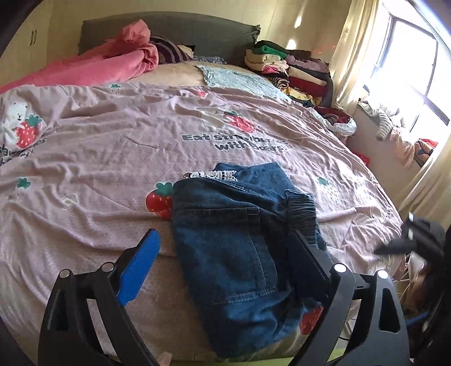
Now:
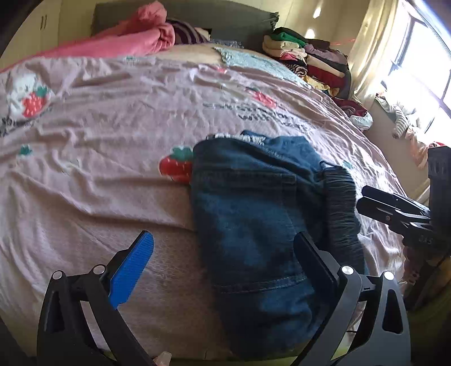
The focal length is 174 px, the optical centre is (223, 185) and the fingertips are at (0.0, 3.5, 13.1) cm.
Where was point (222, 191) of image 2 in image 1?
[197, 226]
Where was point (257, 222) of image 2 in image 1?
[227, 250]
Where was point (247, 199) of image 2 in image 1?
[217, 232]
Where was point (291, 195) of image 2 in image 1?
[256, 225]
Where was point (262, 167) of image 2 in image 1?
[230, 203]
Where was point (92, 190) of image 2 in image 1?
[91, 225]
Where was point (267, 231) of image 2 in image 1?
[235, 257]
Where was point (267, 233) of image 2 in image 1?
[235, 259]
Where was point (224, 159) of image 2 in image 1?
[197, 198]
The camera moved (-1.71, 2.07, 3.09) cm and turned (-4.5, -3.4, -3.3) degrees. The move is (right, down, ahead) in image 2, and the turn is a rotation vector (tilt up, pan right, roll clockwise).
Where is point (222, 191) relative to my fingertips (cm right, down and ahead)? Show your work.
Match in image 1: (197, 226)
Lens distortion: small
With the camera's turn undone = (197, 226) rotated by (4.5, 3.4, 3.3) degrees = (206, 210)
Shift in y = 210 − 191 = 19 px
Pixels from centre = 210 − 185 = 25 px
Depth = (focal length × move down − pixels from centre × move ahead) ÷ shift = (174 × 2.07 − 25 × 3.09) ÷ 19 = (360.18 − 77.25) ÷ 19 = 282.93 ÷ 19 = 14.9 cm
Right of the camera = (x − centre x) × depth ÷ focal length = (222 − 223) × 14.9 ÷ 174 = -0.1 cm
Down from the camera = (y − centre y) × depth ÷ focal length = (191 − 185) × 14.9 ÷ 174 = 0.5 cm
Offset = (right, down, depth) − fingertips = (-0.1, 0.5, 14.9) − (0.0, 3.5, 13.1) = (-0.1, -3.0, 1.8) cm
If I closed now, would that point be between the fingertips? no
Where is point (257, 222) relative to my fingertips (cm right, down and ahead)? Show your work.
Match in image 1: (227, 250)
Lens distortion: too large to triangulate
Depth by eye ≈ 12.5 cm
Right of the camera = (x − centre x) × depth ÷ focal length = (257 − 223) × 12.5 ÷ 174 = 2.4 cm
Down from the camera = (y − centre y) × depth ÷ focal length = (222 − 185) × 12.5 ÷ 174 = 2.7 cm
Offset = (right, down, depth) − fingertips = (2.4, 2.7, 12.5) − (0.0, 3.5, 13.1) = (2.4, -0.8, -0.6) cm
If I closed now, would that point be between the fingertips? maybe
